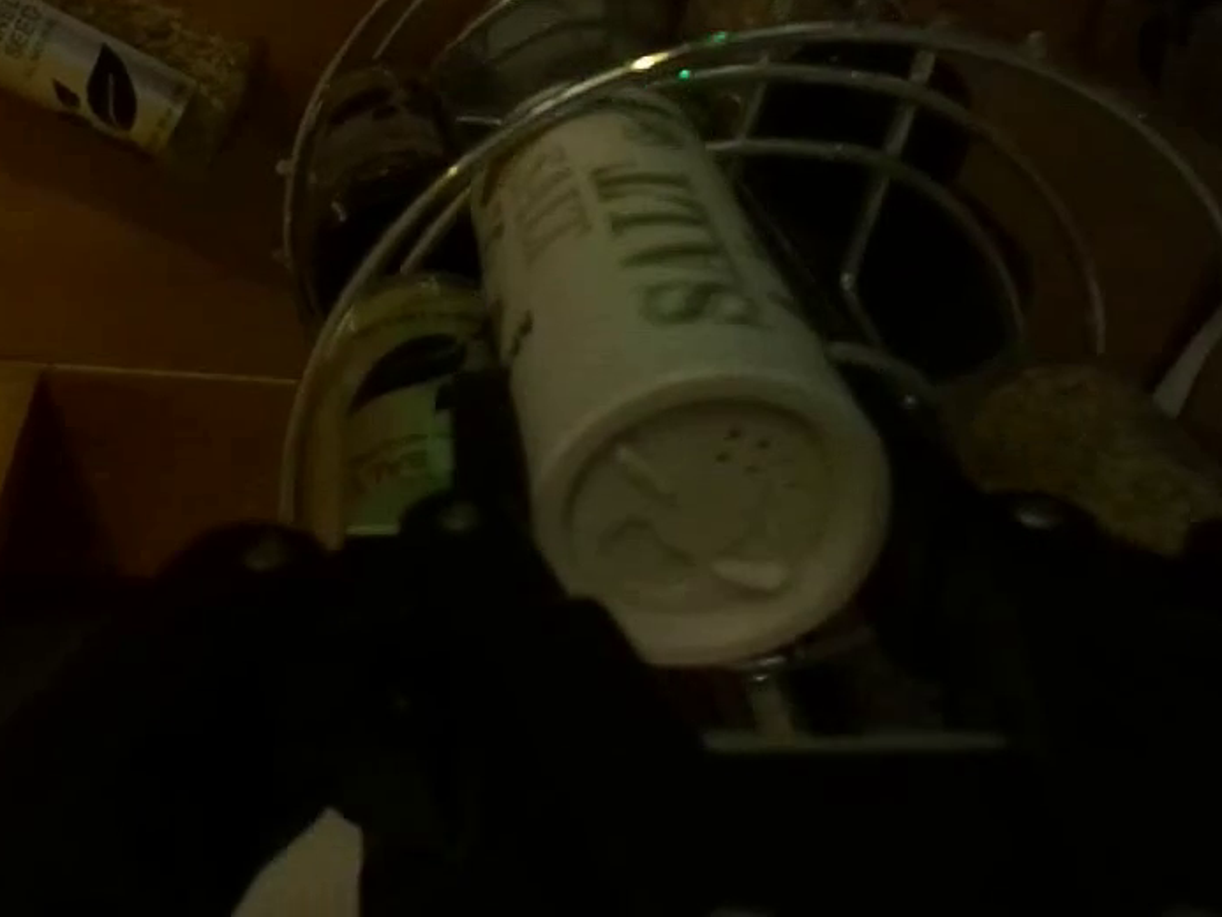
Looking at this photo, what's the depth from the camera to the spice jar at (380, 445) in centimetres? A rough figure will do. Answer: Close to 19 centimetres.
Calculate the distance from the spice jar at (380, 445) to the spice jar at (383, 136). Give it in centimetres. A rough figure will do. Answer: Around 11 centimetres.
